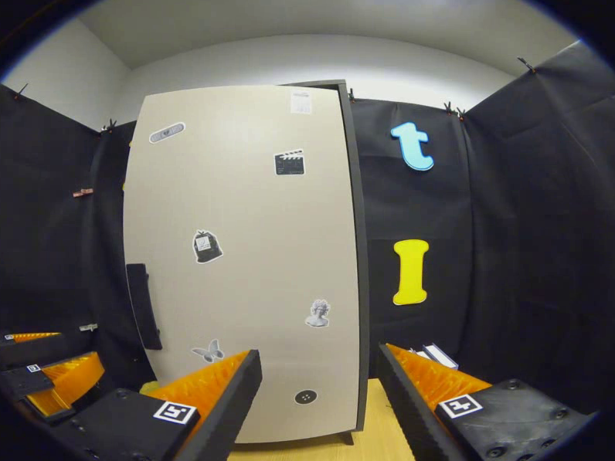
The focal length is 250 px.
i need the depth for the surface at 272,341 ~32.3 centimetres
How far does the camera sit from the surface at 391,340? ~86.0 centimetres
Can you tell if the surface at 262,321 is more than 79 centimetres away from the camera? nope
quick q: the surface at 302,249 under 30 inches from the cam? yep
